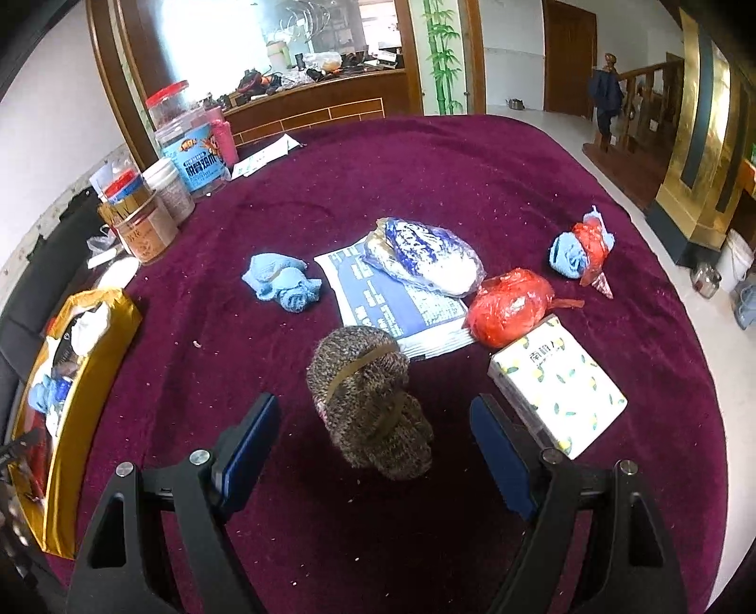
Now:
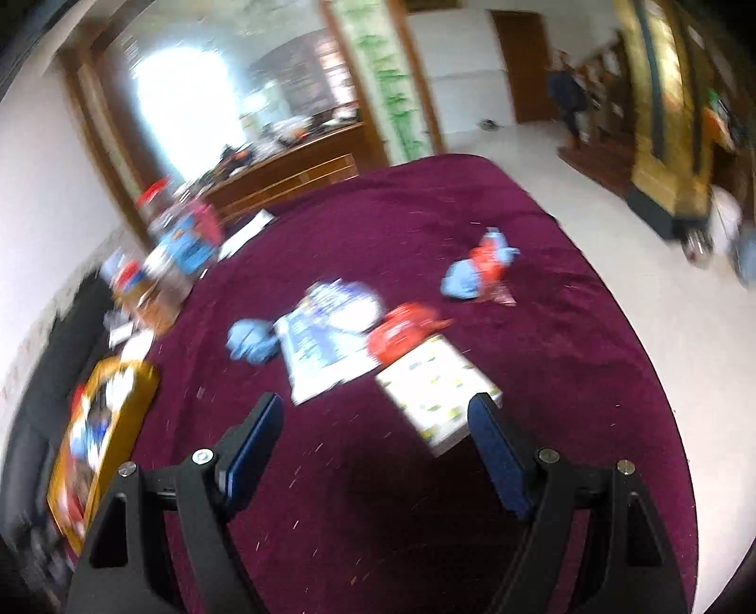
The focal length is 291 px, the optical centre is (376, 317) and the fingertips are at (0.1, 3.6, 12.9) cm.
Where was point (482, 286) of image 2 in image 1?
[587, 268]
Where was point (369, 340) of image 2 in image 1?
[480, 309]
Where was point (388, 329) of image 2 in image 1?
[511, 300]
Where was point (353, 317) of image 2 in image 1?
[452, 274]
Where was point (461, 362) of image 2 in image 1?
[587, 356]
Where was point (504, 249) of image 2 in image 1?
[607, 233]
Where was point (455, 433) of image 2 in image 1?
[589, 446]
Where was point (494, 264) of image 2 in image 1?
[601, 247]
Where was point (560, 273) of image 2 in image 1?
[650, 274]
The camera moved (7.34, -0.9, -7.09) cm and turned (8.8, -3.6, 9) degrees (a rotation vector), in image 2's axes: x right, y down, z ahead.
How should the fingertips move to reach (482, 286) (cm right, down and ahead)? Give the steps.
Match in image 1: (587, 268)
Lens distortion: too large to triangulate
Estimated depth ≈ 24.3 cm
Right of the camera ≈ 9.3 cm
Down from the camera ≈ -2.8 cm
From the fingertips = (right, down, depth) - fingertips = (9.3, -2.8, 24.3) - (0.1, 3.6, 12.9) = (9.2, -6.4, 11.4) cm
Is that point where the fingertips would close? no
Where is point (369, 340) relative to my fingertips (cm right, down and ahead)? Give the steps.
Match in image 1: (480, 309)
Lens distortion: small
Corrected for the turn = (480, 309) rotated by (-8.8, 3.6, -9) degrees = (502, 336)
Disparity in x = 502 - 369 = 133 px
Pixels from centre = 502 - 376 = 126 px
Depth = (focal length * move right - pixels from centre * move ahead) / disparity = (291 * 7.34 - 126 * (-7.09)) / 133 = (2135.94 - (-893.34)) / 133 = 3029.28 / 133 = 22.8 cm
Right of the camera = (x - centre x) * depth / focal length = (369 - 376) * 22.8 / 291 = -0.5 cm
Down from the camera = (y - centre y) * depth / focal length = (340 - 317) * 22.8 / 291 = 1.8 cm
From the fingertips = (right, down, depth) - fingertips = (-0.5, 1.8, 22.8) - (0.1, 3.6, 12.9) = (-0.6, -1.8, 9.9) cm
Is that point where the fingertips would close? no
